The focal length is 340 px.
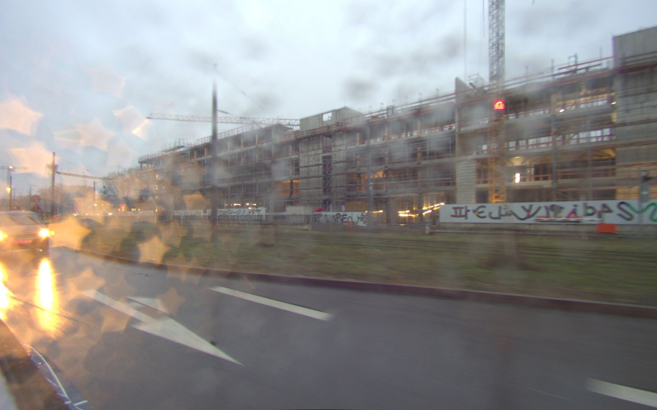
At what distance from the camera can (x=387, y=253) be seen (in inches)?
564

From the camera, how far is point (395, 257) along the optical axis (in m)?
12.2

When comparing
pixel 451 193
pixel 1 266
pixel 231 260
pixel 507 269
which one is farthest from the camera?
pixel 451 193

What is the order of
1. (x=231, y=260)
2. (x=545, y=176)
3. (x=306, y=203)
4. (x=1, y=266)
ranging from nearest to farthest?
(x=231, y=260), (x=1, y=266), (x=545, y=176), (x=306, y=203)

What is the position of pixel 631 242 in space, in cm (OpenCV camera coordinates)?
(1662, 205, 1840)

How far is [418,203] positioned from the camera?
48.7 m

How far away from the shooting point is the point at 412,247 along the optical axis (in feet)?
53.3

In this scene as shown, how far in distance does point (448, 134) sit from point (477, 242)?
29249mm

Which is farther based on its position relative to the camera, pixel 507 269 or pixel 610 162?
pixel 610 162

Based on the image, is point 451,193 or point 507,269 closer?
point 507,269

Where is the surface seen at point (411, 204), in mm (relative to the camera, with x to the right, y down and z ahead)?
(14985, 61, 58380)

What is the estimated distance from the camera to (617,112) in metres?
34.6

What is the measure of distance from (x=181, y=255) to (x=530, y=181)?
50.1 metres

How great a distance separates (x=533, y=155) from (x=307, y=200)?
36607 mm

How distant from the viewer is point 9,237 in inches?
504

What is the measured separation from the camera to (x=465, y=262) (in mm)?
9971

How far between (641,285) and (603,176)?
121 feet

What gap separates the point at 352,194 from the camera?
5636cm

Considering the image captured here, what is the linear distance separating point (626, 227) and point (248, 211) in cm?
5271

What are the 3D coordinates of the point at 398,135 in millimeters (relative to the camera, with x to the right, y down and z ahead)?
(11294, -9934, 51197)

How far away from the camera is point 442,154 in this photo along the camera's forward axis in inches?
2152

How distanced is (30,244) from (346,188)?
149 feet
